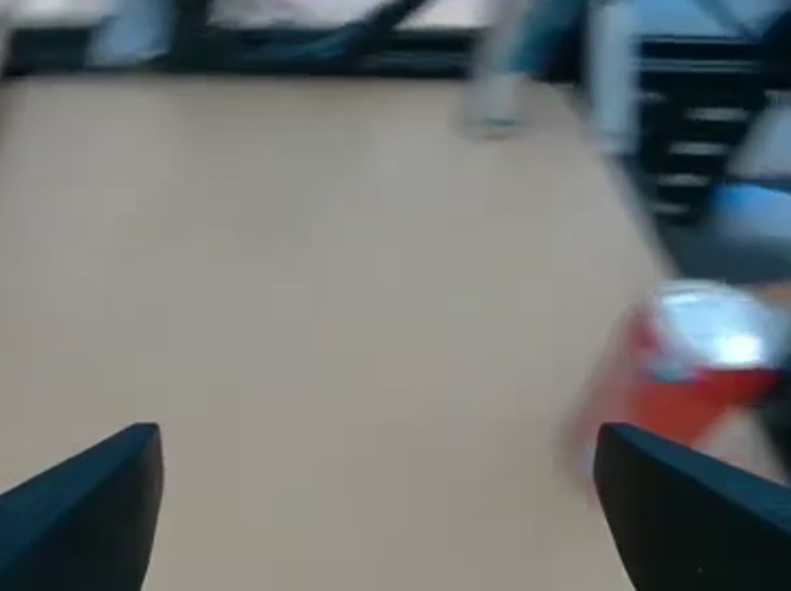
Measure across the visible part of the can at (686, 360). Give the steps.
Actual size ≈ 12.5 cm
Opposite edges: (573, 444), (763, 304)
Size in the image = √((763 − 573)² + (444 − 304)²) = 236 px
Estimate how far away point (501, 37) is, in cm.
60.0
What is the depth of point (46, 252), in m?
0.50
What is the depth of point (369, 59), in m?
0.69
